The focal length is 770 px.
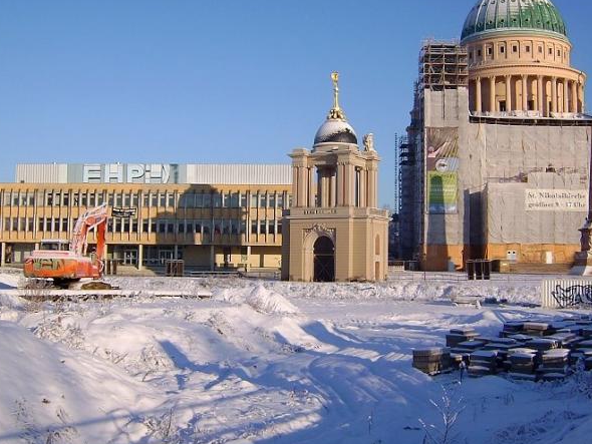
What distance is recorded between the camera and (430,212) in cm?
7477

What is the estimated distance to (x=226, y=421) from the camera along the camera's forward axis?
12.9 m

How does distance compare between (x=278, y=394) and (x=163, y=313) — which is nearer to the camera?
(x=278, y=394)

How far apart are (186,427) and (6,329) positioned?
12.4ft

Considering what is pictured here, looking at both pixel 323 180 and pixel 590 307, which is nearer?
pixel 590 307

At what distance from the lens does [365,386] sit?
616 inches

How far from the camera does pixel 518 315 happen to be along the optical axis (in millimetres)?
30741

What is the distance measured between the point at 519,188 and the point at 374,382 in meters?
61.3

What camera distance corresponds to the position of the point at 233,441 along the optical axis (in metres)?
11.8

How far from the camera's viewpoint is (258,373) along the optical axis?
688 inches

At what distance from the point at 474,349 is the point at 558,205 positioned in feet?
192

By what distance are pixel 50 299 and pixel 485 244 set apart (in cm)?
5371

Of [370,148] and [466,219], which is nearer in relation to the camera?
[370,148]

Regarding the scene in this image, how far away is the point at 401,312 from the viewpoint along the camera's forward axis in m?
32.3

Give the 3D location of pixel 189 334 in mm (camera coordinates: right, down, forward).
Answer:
(-2743, 2882, 19832)

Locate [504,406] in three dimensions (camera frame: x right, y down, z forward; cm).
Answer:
(384, 340, 1427)

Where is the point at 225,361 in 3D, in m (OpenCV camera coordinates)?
(-1.70, 3.36, 18.64)

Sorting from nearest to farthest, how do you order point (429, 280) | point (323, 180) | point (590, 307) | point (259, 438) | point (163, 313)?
point (259, 438), point (163, 313), point (590, 307), point (429, 280), point (323, 180)

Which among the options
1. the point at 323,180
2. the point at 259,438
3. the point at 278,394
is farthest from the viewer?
the point at 323,180

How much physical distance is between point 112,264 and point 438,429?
59.8 metres

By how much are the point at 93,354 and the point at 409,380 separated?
6523 mm

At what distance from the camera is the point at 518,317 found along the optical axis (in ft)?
98.5

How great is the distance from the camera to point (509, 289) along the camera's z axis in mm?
40747
